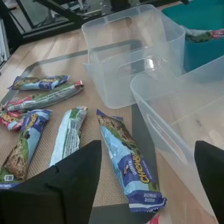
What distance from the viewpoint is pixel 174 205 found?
17.5cm

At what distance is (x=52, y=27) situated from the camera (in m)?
0.69

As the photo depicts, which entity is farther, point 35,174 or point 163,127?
point 35,174

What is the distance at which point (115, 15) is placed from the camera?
0.44 m

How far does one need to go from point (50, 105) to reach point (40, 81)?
73 mm

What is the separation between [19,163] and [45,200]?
223 millimetres

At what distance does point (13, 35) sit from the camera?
68.3cm

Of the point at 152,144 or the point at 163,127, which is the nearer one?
the point at 163,127

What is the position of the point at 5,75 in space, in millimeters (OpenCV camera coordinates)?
(-266, -92, 534)

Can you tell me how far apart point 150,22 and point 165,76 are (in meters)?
0.19

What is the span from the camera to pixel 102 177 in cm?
22.0

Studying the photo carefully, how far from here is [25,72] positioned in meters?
0.51

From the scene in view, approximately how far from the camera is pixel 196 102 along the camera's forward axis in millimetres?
261

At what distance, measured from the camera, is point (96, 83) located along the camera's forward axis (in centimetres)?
28.6

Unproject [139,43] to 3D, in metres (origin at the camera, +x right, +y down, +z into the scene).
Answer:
(0.063, -0.154, 0.454)

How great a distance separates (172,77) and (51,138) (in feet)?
0.64

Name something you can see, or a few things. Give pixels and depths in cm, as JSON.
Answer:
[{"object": "blue bar", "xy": [128, 163], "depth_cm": 19.0}, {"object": "tray", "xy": [213, 15], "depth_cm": 38.8}]
